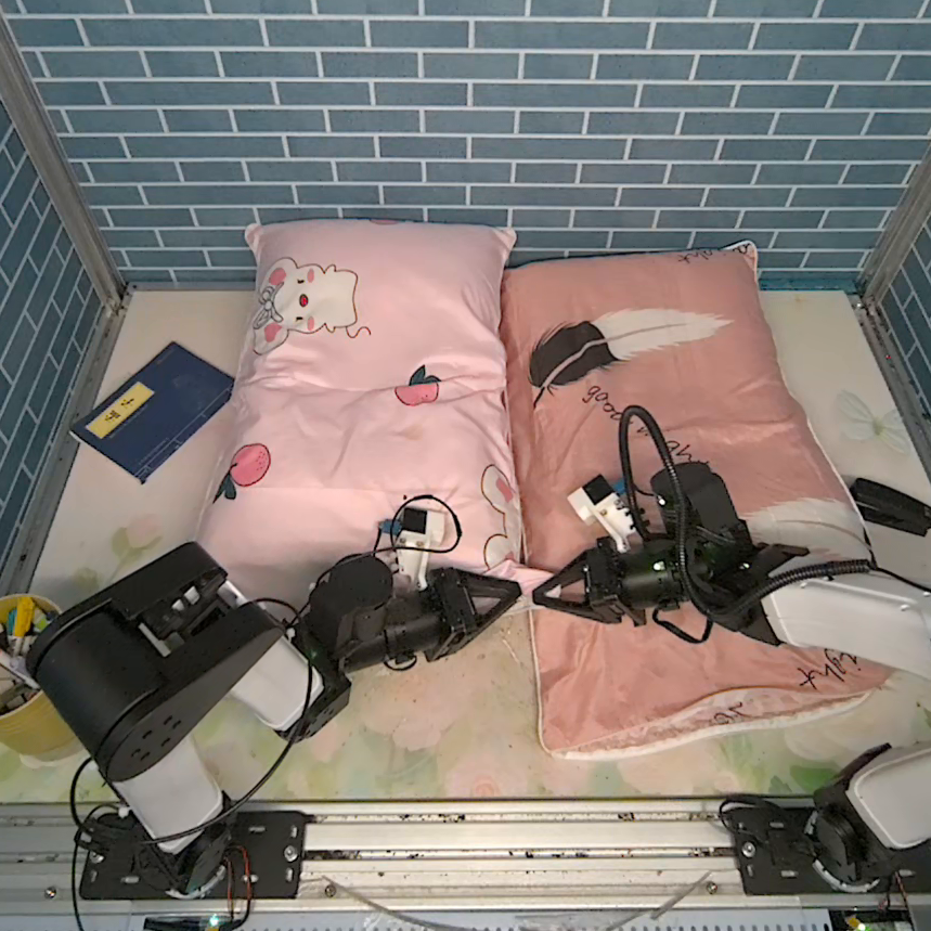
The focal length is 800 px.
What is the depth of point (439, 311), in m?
1.042
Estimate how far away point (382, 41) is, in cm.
96.9
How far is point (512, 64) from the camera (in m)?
0.986
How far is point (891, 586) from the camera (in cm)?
56.5
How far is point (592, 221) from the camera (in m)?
1.176
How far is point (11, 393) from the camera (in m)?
0.999
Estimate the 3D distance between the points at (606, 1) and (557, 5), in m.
0.056
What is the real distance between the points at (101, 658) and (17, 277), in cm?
70.5
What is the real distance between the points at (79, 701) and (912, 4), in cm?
107.3
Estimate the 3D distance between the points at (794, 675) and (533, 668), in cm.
28.0
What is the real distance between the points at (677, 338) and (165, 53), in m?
0.747
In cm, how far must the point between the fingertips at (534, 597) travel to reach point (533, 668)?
9.1
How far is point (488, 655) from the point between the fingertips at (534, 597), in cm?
10.5
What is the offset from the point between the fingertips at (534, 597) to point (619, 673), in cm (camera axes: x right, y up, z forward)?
9.1, -8.6, 1.7
